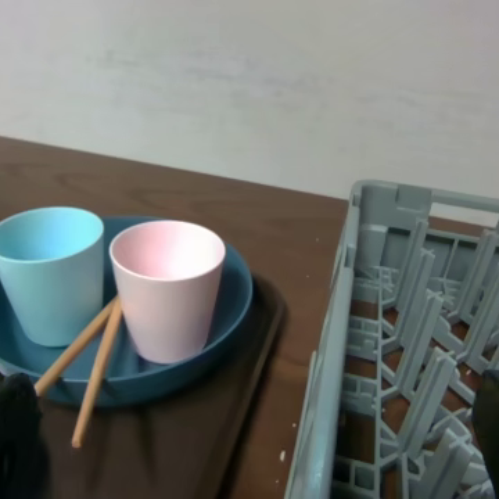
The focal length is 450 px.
Q: From the viewpoint of someone facing the lens, which side is the pink cup at column 168, row 251 on when compared to the light-blue cup at column 45, row 244, right or left?
[A] left
[B] right
A: [A] left
Q: If the image were rotated 180 degrees in its own plane, which side of the pink cup at column 168, row 251 would the light-blue cup at column 45, row 244 be on, right or left?
[A] left
[B] right
A: [B] right
Q: Which side of the image has the dark-blue dish at column 140, row 380 in it, left or right?
[A] right
[B] left
A: [B] left
